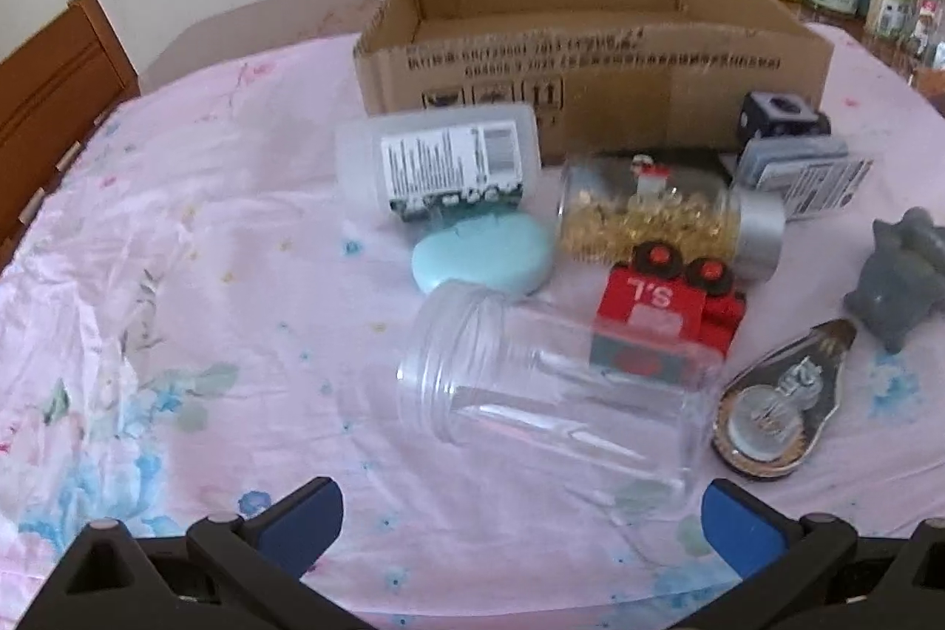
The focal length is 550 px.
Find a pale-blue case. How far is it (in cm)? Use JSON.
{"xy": [483, 256], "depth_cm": 21.4}
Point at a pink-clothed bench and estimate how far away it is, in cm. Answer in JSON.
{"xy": [160, 271], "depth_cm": 24.4}
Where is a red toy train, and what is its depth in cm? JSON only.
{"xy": [667, 307], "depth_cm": 18.5}
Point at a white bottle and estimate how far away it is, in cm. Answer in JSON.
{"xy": [441, 160], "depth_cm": 20.5}
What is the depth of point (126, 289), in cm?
23.7
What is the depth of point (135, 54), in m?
1.049
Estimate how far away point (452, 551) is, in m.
0.163
